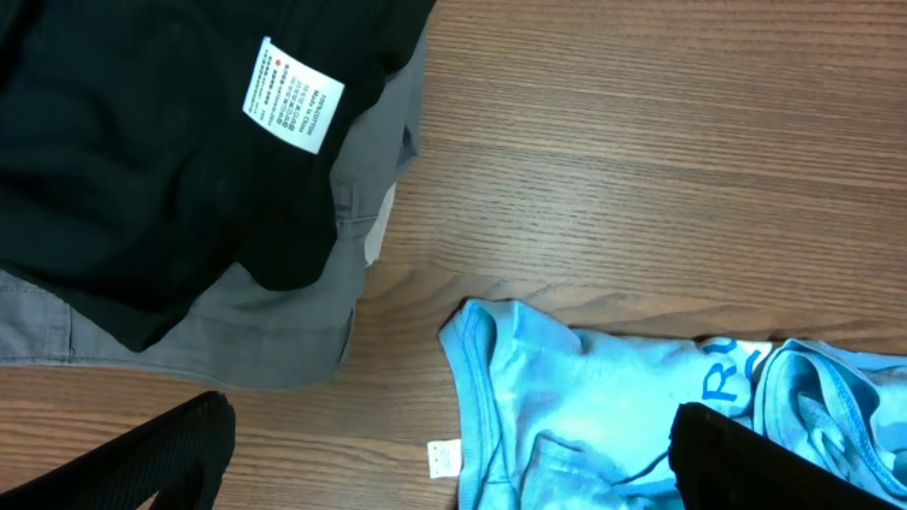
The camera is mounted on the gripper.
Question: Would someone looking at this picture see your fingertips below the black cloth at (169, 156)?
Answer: Yes

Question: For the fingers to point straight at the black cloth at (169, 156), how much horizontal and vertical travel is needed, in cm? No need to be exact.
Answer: Left by 10 centimetres, up by 3 centimetres

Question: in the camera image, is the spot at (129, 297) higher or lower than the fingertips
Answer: Higher

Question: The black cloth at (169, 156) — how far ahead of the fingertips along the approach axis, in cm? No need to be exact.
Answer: About 10 centimetres

